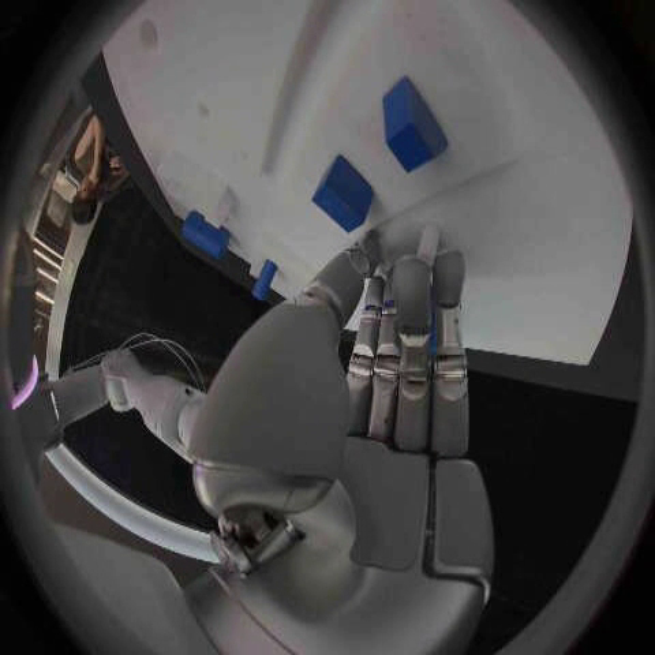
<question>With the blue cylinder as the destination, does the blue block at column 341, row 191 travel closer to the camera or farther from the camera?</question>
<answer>farther</answer>
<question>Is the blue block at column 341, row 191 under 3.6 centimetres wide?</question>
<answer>Yes</answer>
